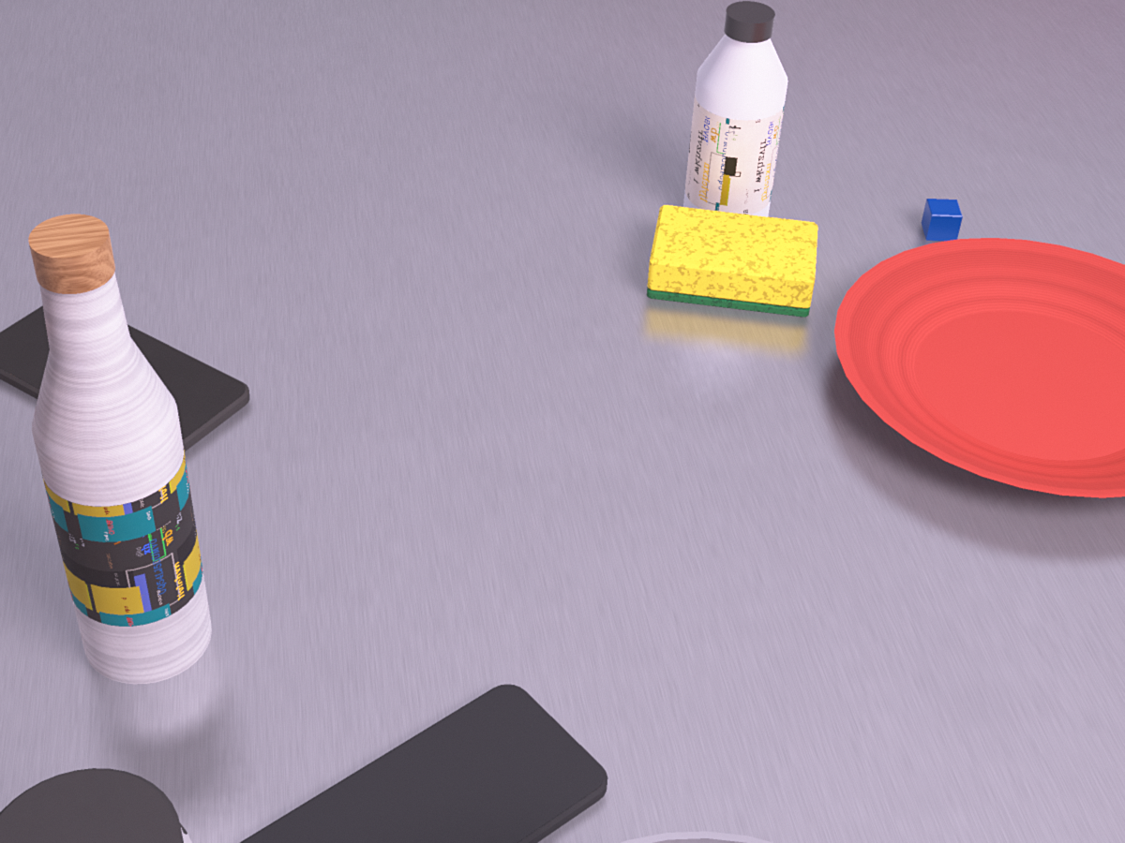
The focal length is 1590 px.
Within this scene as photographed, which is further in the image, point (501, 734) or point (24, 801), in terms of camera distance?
point (501, 734)

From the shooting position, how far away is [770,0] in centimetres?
130.3

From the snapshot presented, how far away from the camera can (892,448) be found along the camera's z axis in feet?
2.91

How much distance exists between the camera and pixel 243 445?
2.846 feet

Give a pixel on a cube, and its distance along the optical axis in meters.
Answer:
(941,219), 1.033 meters

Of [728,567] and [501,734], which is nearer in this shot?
[501,734]

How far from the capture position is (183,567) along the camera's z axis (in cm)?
71.1

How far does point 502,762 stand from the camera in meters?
0.70

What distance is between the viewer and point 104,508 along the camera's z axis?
0.67 metres

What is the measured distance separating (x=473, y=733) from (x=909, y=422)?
0.32 metres

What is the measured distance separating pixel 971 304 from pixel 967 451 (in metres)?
0.15

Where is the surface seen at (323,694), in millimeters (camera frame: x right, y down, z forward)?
(-111, 127, 739)

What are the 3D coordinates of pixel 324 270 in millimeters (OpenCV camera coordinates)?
(-149, -95, 994)

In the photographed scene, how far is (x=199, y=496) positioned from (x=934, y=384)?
0.42 meters

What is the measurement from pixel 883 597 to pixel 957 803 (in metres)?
0.12

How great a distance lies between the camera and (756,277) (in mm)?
961

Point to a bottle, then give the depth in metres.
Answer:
[113, 468], 0.652 metres

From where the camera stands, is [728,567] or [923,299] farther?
[923,299]

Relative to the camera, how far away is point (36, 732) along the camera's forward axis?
71.6 cm
